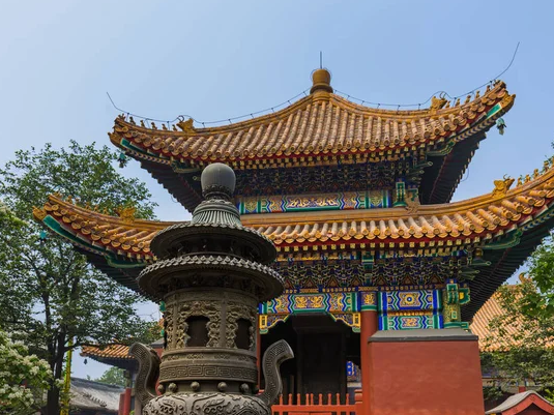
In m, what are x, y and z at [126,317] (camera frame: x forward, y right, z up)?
(19.09, -5.25, -3.84)

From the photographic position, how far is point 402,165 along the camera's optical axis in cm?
1034

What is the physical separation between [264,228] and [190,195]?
2973 mm

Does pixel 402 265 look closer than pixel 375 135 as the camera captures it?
Yes

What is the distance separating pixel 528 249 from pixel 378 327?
9.83ft

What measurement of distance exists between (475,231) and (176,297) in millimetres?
4859

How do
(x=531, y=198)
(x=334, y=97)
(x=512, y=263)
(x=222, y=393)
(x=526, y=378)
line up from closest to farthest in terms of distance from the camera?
(x=222, y=393) → (x=531, y=198) → (x=512, y=263) → (x=334, y=97) → (x=526, y=378)

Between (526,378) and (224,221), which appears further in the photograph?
(526,378)

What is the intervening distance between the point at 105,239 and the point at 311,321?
15.3 feet

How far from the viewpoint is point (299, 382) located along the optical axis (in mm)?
11496

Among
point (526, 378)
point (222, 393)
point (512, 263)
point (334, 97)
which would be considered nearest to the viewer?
point (222, 393)

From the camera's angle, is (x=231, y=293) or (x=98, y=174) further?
(x=98, y=174)

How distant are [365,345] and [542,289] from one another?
3.36 metres

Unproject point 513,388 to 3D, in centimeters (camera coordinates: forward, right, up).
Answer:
(2166, 941, -722)

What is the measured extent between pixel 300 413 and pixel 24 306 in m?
13.0

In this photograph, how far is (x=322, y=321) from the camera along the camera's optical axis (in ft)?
37.0

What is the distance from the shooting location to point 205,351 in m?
4.84

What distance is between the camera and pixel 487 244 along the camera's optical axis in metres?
8.37

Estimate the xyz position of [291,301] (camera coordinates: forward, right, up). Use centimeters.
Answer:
(928, 25, -161)

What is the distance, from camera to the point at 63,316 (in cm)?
1764

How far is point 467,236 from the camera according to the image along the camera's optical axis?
809 cm

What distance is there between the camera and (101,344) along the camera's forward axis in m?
18.7

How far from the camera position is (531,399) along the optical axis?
1507 cm
